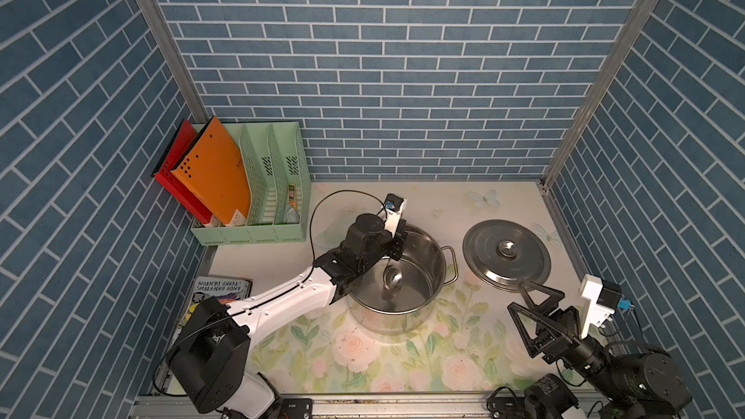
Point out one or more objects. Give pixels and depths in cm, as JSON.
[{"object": "steel pot lid", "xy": [506, 255], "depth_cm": 100.8}, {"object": "orange folder", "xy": [214, 168], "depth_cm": 102.6}, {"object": "green file organizer", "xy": [276, 162], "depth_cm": 111.4}, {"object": "red folder", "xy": [163, 173], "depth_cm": 84.0}]
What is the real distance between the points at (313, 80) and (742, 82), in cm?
93.6
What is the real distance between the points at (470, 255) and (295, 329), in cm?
55.8
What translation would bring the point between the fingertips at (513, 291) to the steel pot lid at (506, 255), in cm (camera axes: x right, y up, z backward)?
16.4, -0.3, -45.4
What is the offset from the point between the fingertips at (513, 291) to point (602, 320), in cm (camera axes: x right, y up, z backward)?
11.2, -3.1, 5.3
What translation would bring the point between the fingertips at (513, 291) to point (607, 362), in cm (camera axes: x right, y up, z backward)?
11.7, -9.1, 5.8
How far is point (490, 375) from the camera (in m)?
0.811
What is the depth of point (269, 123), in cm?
101.8
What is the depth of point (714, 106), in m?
0.655
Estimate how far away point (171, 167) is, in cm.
83.2
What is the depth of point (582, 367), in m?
0.503
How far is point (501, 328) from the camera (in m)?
0.887
